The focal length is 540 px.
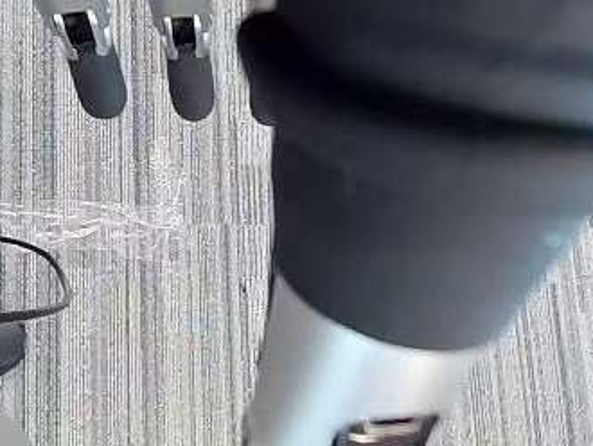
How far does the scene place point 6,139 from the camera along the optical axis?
56.6 cm

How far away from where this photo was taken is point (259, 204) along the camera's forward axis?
2.299 ft

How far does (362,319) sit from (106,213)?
0.59 m

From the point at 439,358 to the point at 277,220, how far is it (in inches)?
0.97

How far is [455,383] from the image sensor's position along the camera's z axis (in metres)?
0.07

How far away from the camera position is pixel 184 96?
18.4 centimetres

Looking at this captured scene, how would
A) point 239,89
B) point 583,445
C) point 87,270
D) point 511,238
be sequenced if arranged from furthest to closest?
point 583,445 → point 239,89 → point 87,270 → point 511,238

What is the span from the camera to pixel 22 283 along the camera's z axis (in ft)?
1.84

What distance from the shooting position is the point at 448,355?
65 mm

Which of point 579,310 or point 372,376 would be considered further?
point 579,310

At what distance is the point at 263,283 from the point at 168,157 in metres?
0.20

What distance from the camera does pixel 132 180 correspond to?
62.3 centimetres

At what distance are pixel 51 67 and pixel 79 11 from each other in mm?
521

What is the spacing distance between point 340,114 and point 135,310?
23.90 inches

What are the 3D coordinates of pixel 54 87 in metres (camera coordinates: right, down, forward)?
(-0.273, -0.153, 0.594)

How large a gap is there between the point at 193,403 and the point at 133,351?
0.310 ft

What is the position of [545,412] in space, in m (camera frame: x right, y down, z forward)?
(0.402, 0.307, 0.934)

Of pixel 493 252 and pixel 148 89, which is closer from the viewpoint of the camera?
pixel 493 252

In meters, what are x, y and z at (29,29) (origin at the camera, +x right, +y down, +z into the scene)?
(-0.299, -0.217, 0.586)

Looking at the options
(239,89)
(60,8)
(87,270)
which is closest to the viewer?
(60,8)

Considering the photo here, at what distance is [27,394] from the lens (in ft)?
1.83

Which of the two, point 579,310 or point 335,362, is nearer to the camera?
point 335,362

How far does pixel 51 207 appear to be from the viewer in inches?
22.83
